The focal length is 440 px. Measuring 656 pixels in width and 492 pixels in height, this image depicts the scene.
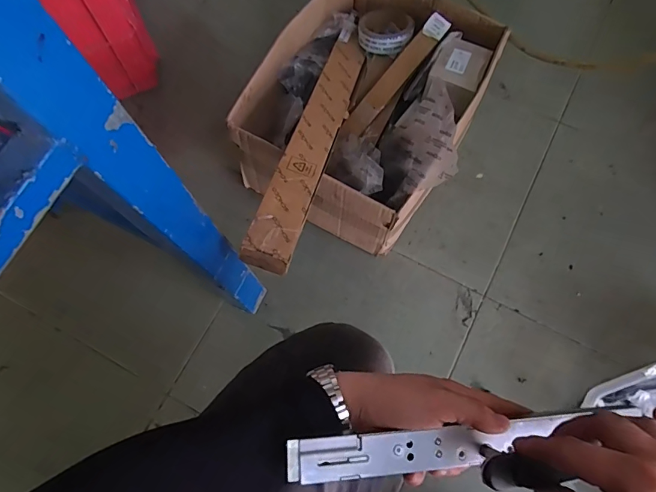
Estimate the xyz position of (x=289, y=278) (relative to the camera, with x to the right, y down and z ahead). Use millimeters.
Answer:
(-70, 58, 802)

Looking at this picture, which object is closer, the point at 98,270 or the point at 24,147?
the point at 24,147

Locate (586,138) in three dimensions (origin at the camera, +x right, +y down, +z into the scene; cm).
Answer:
(51.8, -21.6, 88.4)

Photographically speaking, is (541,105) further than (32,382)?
Yes

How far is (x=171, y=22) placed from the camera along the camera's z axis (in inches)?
41.92

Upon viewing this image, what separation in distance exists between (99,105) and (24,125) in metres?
0.044

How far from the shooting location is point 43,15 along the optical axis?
230mm

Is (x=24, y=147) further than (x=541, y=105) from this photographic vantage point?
No

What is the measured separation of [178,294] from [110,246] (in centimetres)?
20.1

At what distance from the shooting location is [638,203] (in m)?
0.845

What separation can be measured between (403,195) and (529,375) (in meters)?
0.385

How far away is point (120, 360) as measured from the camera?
92.2 cm

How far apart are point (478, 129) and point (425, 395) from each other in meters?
0.695

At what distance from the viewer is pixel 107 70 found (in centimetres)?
81.5

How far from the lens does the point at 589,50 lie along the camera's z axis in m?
0.943

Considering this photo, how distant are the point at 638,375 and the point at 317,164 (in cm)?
58.7

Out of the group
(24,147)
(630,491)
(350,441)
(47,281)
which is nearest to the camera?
(630,491)

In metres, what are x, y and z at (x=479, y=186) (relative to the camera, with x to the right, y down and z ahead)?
(0.295, -0.116, 0.858)

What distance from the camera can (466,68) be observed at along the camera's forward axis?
0.725 m

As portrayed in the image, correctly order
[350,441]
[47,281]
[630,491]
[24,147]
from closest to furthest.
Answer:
[630,491]
[24,147]
[350,441]
[47,281]

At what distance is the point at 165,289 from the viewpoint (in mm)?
943

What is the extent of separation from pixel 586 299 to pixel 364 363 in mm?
553

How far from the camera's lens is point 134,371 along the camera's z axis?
3.105 ft
